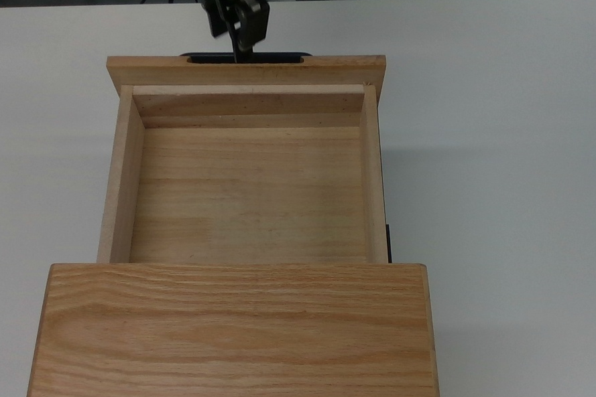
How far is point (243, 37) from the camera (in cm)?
61.8
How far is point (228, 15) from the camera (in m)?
0.618
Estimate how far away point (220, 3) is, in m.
0.608
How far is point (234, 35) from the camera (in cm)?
63.7
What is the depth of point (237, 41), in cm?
65.2
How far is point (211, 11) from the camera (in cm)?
67.1
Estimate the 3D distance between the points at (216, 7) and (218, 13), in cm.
0.8
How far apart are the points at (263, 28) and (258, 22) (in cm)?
1.5
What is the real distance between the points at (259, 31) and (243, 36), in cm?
2.0
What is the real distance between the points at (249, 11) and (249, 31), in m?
0.028
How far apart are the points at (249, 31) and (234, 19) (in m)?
0.031
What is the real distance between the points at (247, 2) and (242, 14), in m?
0.012
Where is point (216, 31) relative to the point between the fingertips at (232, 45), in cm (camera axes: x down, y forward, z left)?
-1.7, 0.2, 1.8
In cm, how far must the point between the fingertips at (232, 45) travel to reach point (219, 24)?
2.8
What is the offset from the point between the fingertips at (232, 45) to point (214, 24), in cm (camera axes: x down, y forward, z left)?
-2.2, -0.7, 1.9
